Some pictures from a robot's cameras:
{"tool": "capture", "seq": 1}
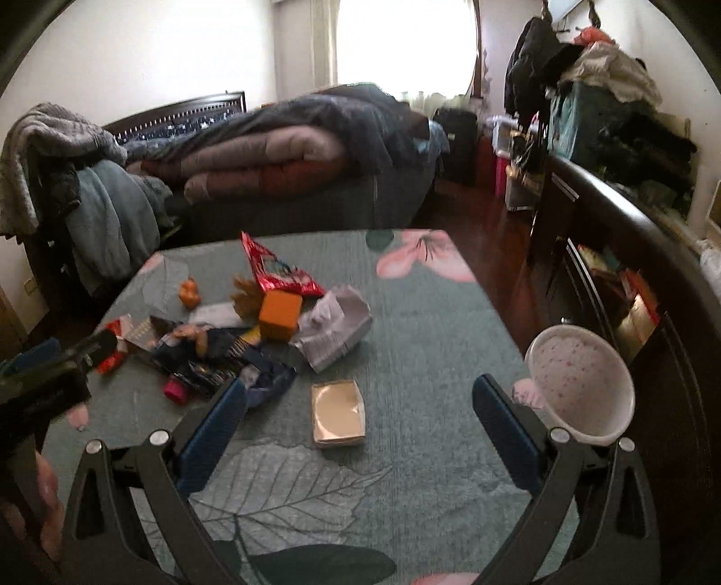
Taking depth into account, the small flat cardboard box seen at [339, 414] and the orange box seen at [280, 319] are 10.2 centimetres apart.
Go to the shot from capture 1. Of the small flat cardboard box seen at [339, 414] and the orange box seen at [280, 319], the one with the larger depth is the orange box.
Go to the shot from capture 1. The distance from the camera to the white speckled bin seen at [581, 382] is 39.0 centimetres.
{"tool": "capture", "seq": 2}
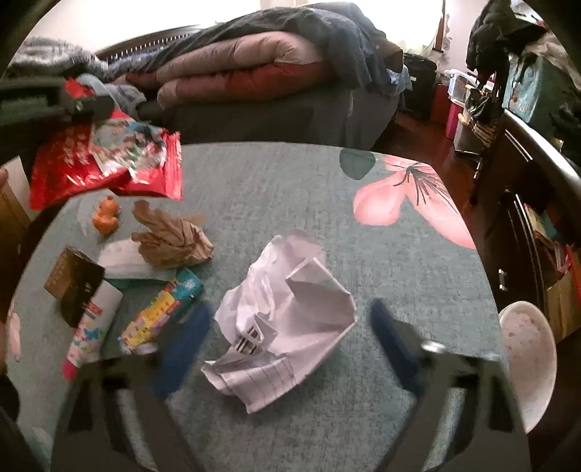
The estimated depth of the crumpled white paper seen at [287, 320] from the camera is 10.3 centimetres.
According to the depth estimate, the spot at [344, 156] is 25.7 centimetres from the camera.
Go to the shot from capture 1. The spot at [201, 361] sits 21.7 centimetres from the camera.
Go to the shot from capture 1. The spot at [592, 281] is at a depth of 58.7 centimetres.
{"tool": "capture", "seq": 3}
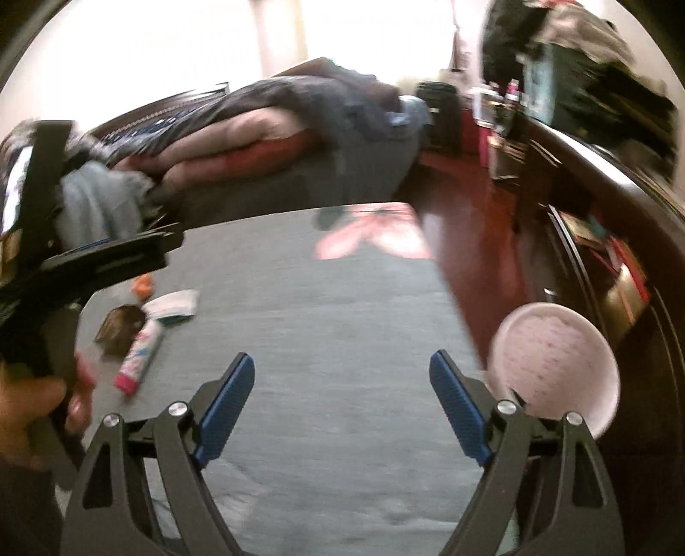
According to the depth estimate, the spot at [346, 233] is 34.3 centimetres from the camera.
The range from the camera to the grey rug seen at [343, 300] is 25.4 centimetres.
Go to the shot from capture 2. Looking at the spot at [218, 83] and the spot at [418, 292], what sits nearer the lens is the spot at [418, 292].
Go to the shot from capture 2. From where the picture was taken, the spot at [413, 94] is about 176.3 centimetres away.
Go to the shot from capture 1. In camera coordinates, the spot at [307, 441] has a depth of 19.1 centimetres.
